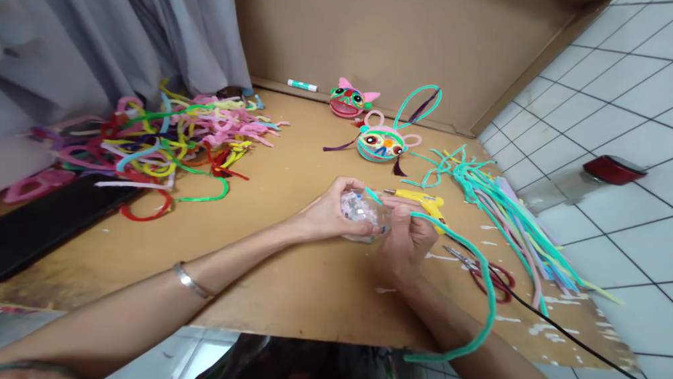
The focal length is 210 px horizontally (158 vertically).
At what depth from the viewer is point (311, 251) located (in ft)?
1.026

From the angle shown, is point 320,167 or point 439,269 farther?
point 320,167

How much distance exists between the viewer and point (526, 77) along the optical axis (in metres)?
0.567

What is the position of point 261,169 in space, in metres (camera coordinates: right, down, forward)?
(-0.144, -0.052, 0.416)

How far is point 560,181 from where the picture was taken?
43.7 cm

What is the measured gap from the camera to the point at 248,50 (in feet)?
2.089

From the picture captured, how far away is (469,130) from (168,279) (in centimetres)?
93.3

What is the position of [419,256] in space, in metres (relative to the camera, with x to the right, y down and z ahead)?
(0.091, 0.097, 0.229)

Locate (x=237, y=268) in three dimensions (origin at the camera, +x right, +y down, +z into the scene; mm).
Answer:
(-102, 108, 235)

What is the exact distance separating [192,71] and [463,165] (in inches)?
26.39

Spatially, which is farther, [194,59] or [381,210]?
[194,59]

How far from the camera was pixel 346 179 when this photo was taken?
0.288 metres

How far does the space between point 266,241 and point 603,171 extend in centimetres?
55.7

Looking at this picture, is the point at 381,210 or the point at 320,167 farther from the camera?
the point at 320,167

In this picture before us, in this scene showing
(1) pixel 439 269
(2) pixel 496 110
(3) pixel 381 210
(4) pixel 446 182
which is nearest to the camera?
(3) pixel 381 210

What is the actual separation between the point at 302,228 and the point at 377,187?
236mm

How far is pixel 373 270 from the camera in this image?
0.306m

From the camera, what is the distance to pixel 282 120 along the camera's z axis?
1.777ft

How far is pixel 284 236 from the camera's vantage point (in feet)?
0.808

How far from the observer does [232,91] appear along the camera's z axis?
61.1cm

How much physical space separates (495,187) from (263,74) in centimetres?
82.2

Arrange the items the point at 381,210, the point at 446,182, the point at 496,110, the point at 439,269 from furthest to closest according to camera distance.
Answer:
the point at 496,110 → the point at 446,182 → the point at 439,269 → the point at 381,210

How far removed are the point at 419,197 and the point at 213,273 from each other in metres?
0.349
